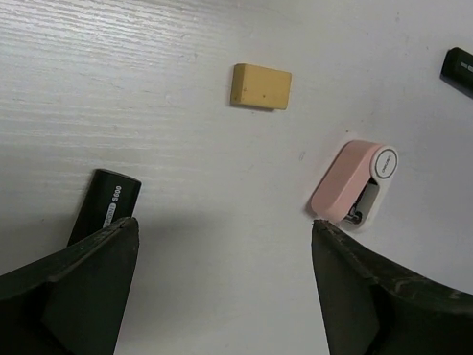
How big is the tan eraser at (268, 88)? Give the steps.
Real span ≈ 3.5 cm
Opposite edges: (231, 83), (289, 91)
Span in pixels = sqrt((289 - 231)^2 + (91 - 83)^2) = 59 px
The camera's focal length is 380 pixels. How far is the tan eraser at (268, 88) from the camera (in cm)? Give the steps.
Distance from the camera = focal length * real span / span in pixels = 380 * 3.5 / 59 = 22.5 cm
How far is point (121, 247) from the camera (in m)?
0.129
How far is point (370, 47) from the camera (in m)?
0.261
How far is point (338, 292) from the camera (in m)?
0.110
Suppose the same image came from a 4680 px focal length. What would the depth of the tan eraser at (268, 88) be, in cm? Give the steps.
Distance from the camera = focal length * real span / span in pixels = 4680 * 3.5 / 59 = 277.6 cm
